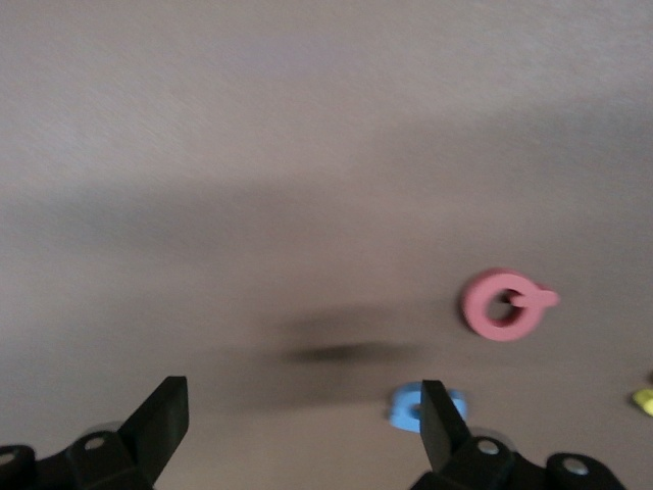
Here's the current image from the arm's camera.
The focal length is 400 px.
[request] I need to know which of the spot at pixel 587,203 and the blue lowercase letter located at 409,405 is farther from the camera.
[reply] Of the spot at pixel 587,203 and the blue lowercase letter located at 409,405, the camera is farther from the blue lowercase letter located at 409,405.
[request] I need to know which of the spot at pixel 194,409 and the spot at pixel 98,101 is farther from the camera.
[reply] Of the spot at pixel 194,409 and the spot at pixel 98,101, the camera is farther from the spot at pixel 194,409.
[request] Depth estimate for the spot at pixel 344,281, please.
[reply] From the viewpoint of this photo, the spot at pixel 344,281 is 182mm away.
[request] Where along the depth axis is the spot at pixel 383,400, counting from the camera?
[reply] The depth of the spot at pixel 383,400 is 199mm.
